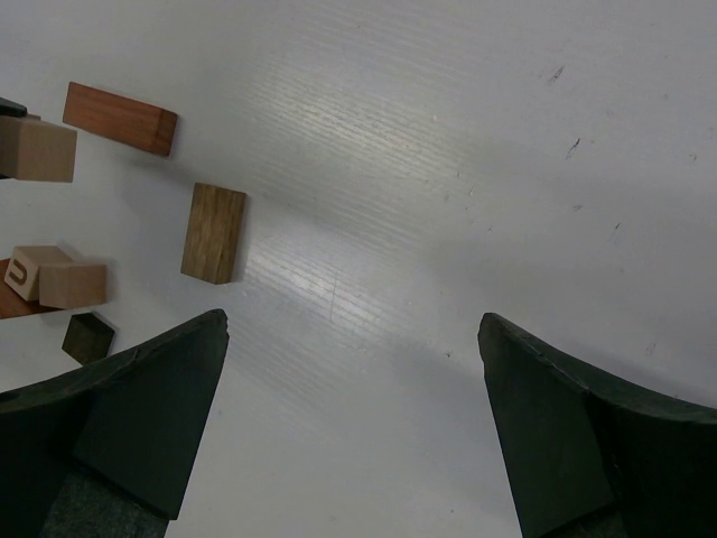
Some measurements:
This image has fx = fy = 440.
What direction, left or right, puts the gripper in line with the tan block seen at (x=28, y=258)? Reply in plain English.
Left, judging by the image.
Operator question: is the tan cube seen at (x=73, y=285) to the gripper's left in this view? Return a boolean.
true
